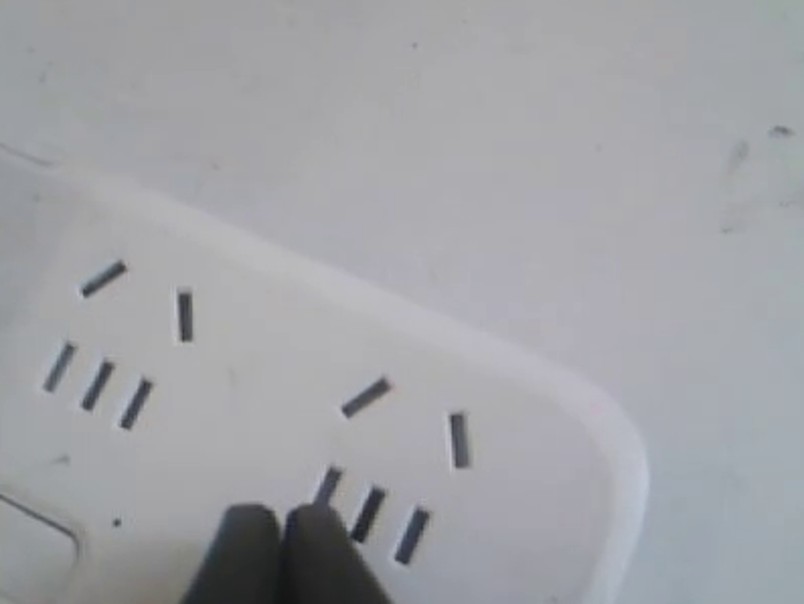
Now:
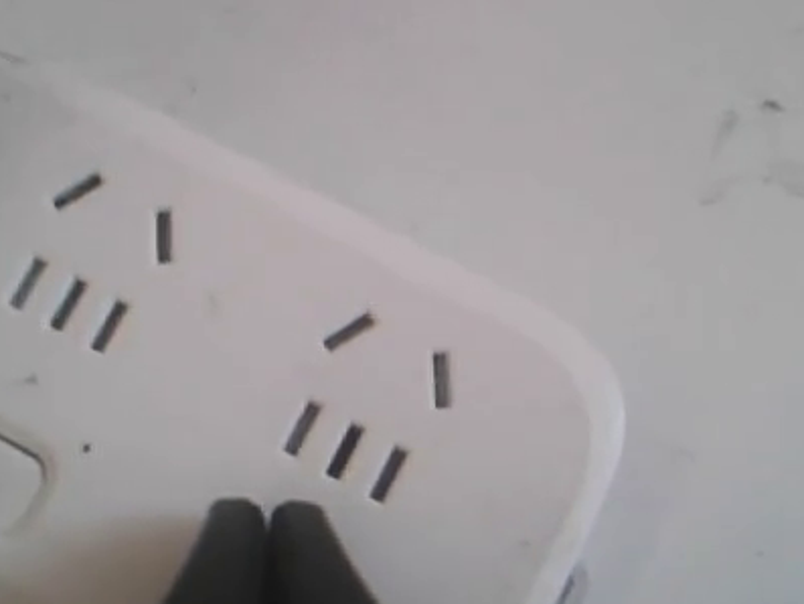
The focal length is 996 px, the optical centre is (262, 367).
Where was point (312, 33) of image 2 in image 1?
[338, 209]
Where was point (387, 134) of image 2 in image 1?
[408, 290]
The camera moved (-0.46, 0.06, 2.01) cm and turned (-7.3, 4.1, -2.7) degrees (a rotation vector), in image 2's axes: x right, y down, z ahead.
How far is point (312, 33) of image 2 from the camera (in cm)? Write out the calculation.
Same point in image 1: (338, 209)
Lens distortion: small
Without the rotation = (338, 209) rotated by (7.3, -4.1, 2.7) degrees = (278, 78)
Shift in y = 78 - 33 = 45 px
Pixels from centre = 78 - 367 = -289 px
Depth = (focal length * move down - pixels from centre * move ahead) / shift = (996 * 0.06 - (-289) * 2.01) / 45 = (59.76 - (-580.89)) / 45 = 640.65 / 45 = 14.2 cm
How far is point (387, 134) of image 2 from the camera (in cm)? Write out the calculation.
Same point in image 1: (408, 290)
Lens distortion: small
Without the rotation = (408, 290) rotated by (7.3, -4.1, 2.7) degrees = (344, 167)
Shift in x = 344 - 387 = -43 px
Pixels from centre = 344 - 262 = 82 px
Depth = (focal length * move right - pixels from centre * move ahead) / shift = (996 * (-0.46) - 82 * 2.01) / (-43) = (-458.16 - 164.82) / (-43) = -622.98 / (-43) = 14.5 cm
